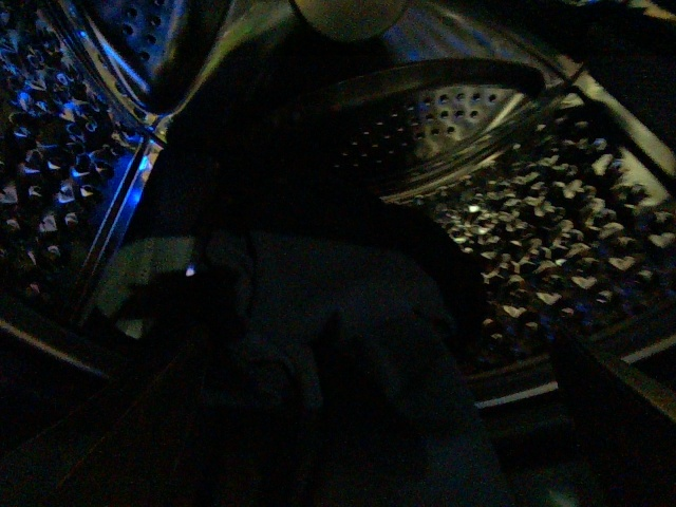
1. How far do I shift left or right to line up with the perforated drum @ (x=549, y=222)?
A. right: 19.4 cm
B. left: 19.4 cm
A. right: 19.4 cm
2. How far does the TCP still need to travel forward to reach the level of the garment @ (x=349, y=329)?
A. 12.3 cm
B. 22.1 cm
A. 12.3 cm
3. how far is the perforated drum @ (x=549, y=222) in front of gripper along the direction its pointing
A. 14.5 cm
B. 56.6 cm
C. 7.4 cm
D. 28.7 cm
D. 28.7 cm
4. Is the gripper's aim off the garment @ (x=349, y=329) by no more than 4 cm?
A. No
B. Yes
A. No
